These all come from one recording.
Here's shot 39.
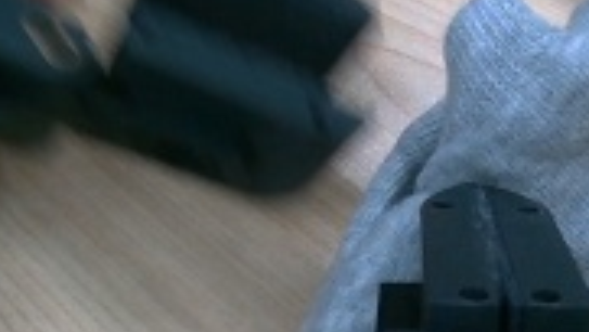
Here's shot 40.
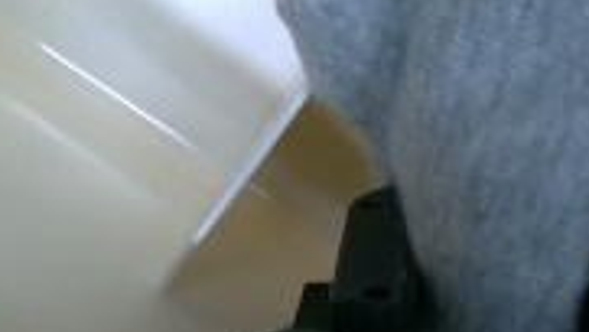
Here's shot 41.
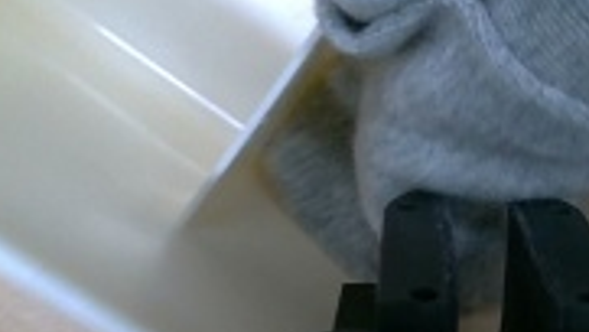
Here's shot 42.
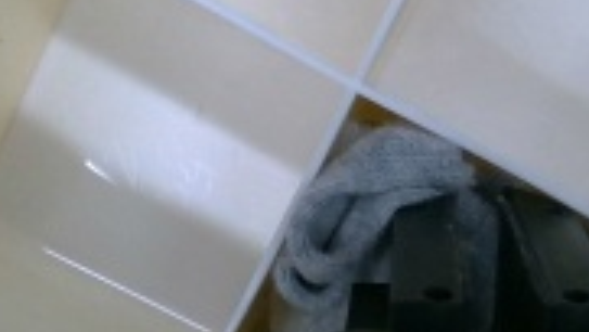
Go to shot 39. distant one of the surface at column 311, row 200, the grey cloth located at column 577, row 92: surface at column 311, row 200
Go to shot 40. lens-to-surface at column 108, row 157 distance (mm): 134
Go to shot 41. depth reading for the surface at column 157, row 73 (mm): 150
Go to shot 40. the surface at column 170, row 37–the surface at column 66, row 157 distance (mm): 33
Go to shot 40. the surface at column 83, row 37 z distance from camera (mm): 145
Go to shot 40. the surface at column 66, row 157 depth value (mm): 124
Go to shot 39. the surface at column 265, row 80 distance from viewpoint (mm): 105
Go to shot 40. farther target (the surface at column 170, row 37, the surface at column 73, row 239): surface at column 170, row 37
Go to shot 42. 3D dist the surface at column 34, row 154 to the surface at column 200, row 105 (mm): 34
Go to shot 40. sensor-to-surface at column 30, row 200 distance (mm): 106
